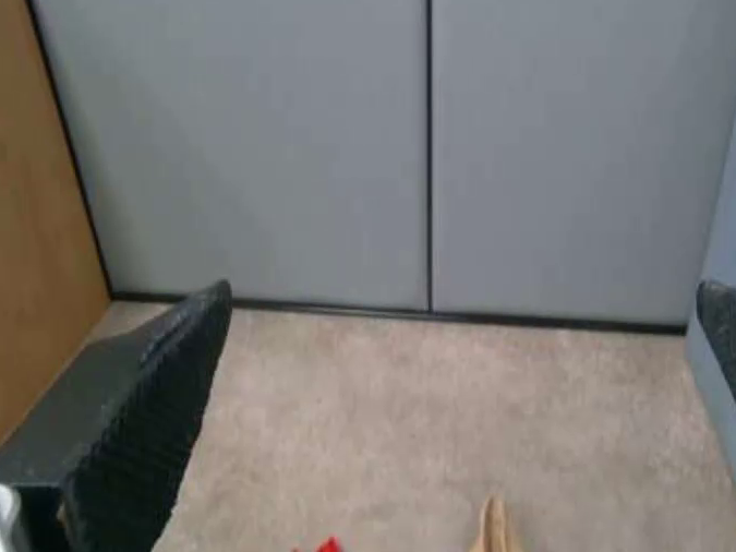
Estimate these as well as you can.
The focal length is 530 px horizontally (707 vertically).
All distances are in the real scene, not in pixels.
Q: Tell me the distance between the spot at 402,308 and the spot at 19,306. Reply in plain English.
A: distance from the spot at 402,308 to the spot at 19,306 is roughly 0.531 m
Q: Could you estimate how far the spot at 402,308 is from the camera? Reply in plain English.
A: The image puts the spot at 402,308 at a depth of 0.861 m.
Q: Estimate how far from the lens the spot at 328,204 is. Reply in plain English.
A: From the lens, the spot at 328,204 is about 0.797 m away.
